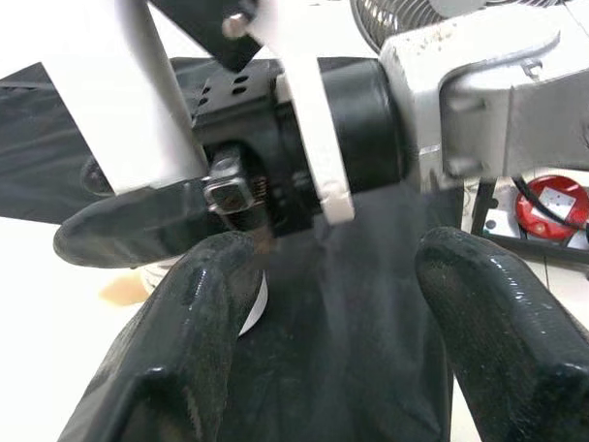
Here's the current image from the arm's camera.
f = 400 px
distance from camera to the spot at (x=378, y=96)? 4.5 in
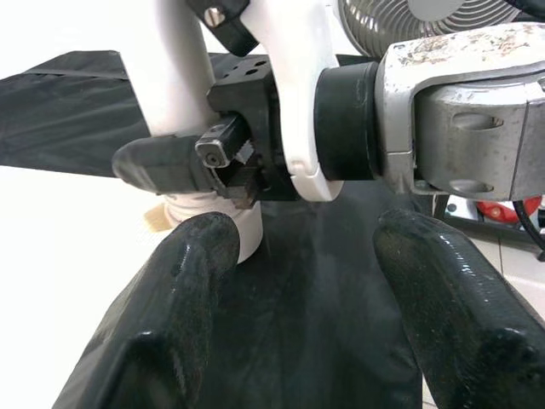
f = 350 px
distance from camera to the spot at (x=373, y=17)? 18.3 in
